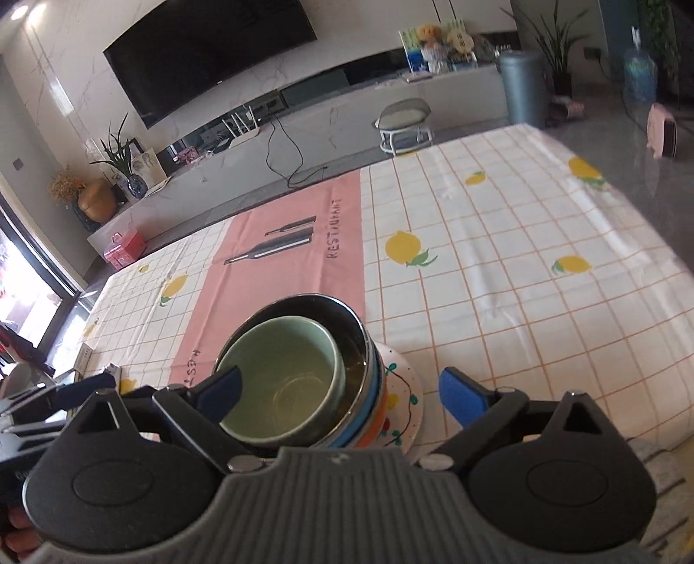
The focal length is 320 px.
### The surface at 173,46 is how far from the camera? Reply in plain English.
Its depth is about 1.297 m.

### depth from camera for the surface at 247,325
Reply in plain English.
Somewhere near 0.255 m.

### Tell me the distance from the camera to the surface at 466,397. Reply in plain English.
Somewhere near 0.107 m.

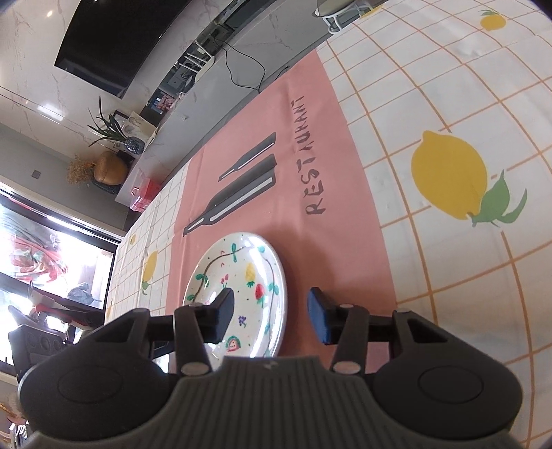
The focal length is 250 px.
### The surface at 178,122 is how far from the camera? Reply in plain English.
Its depth is about 1.625 m.

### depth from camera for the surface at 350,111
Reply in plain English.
Somewhere near 0.204 m.

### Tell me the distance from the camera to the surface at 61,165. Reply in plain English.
Somewhere near 1.995 m.

